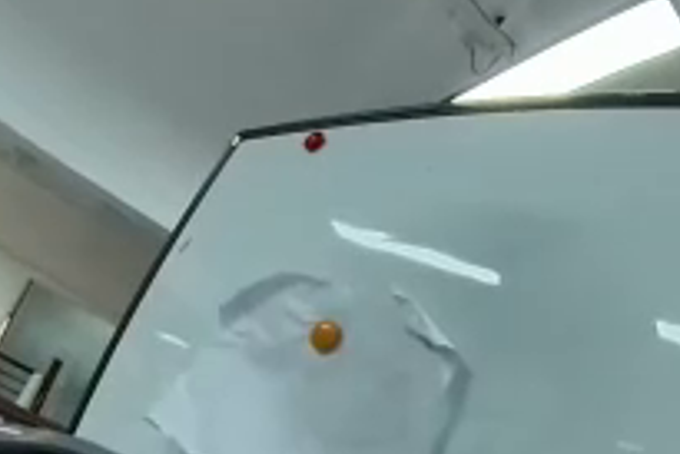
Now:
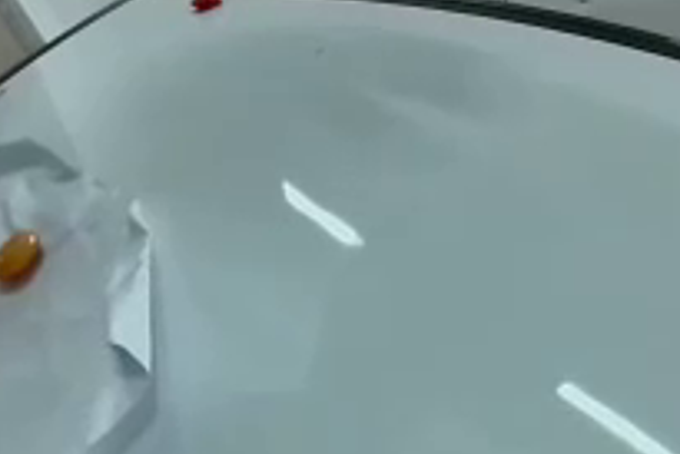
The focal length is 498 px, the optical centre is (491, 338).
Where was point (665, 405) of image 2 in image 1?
[662, 299]
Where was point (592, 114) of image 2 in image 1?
[596, 168]
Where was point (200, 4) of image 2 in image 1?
[310, 146]
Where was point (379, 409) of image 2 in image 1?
[556, 335]
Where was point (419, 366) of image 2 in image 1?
[564, 314]
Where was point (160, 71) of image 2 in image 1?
[325, 203]
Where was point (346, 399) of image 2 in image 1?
[541, 335]
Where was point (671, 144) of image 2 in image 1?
[640, 172]
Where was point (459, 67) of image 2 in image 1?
[516, 158]
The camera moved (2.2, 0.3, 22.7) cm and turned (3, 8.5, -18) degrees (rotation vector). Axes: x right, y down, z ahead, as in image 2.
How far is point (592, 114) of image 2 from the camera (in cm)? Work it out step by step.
Match in image 1: (596, 168)
Lens distortion: too large to triangulate
Depth: about 22.2 cm
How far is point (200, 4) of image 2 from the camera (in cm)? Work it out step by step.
Match in image 1: (310, 146)
Lens distortion: too large to triangulate
Depth: about 36.1 cm
